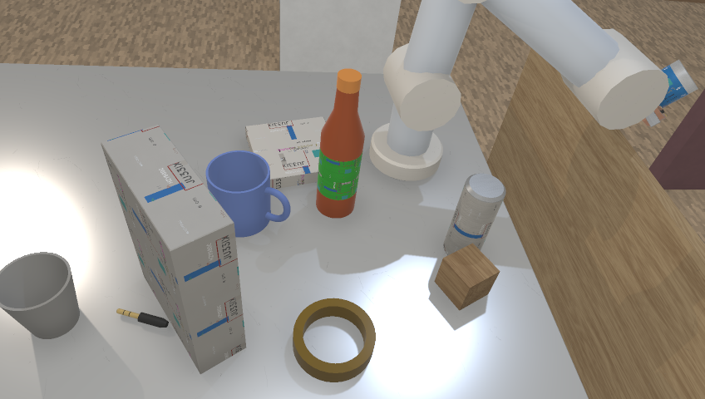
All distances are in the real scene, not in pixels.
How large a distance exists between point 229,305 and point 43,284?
252 mm

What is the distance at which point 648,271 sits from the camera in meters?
0.743

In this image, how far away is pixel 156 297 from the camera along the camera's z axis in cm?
63.9

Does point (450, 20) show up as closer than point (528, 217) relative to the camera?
Yes

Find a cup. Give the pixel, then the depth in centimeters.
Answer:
(37, 288), 60.5 centimeters

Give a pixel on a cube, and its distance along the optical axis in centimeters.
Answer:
(466, 276), 65.4 centimeters

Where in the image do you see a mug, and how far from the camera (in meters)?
(248, 203), 0.684 meters

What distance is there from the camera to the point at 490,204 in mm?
646

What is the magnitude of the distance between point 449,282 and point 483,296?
0.058 metres

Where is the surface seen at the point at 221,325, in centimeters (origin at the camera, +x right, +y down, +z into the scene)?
(-14.0, 13.4, 54.5)

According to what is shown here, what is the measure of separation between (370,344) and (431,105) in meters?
0.353

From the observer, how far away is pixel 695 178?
2.033m

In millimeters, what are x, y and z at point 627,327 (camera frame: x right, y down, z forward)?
(425, 199, 789)

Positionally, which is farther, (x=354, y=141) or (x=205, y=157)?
(x=205, y=157)

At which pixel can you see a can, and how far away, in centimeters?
(475, 212), 66.0 centimeters

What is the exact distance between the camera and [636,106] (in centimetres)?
66.6

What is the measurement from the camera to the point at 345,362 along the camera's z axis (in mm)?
587

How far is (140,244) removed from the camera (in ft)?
1.862

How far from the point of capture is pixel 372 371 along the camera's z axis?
609mm

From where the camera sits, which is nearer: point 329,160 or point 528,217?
point 329,160

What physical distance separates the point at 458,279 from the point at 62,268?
18.75 inches
